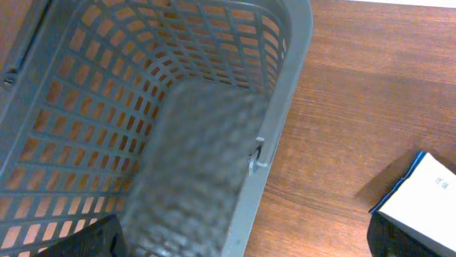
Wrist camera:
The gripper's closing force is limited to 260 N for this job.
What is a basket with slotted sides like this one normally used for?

It is normally used for holding and carrying things such as laundry.

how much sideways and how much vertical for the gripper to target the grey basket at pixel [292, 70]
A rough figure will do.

Roughly 4 cm right and 3 cm up.

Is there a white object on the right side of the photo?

Yes, there is a white object with a dark edge on the right side.

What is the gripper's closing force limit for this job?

260 N

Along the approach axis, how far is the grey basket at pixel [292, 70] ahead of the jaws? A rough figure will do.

Approx. 13 cm.

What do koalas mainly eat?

Koalas mainly eat eucalyptus leaves.

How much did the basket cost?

I can't tell the basket's price from the photo.

